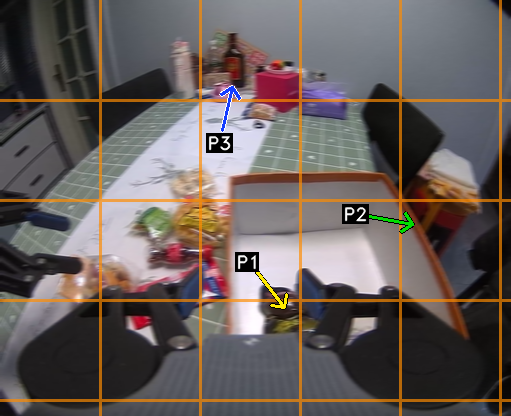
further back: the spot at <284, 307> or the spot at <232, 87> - The spot at <232, 87>.
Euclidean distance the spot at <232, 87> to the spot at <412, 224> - 30.1 inches.
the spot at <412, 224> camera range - 9.3 inches.
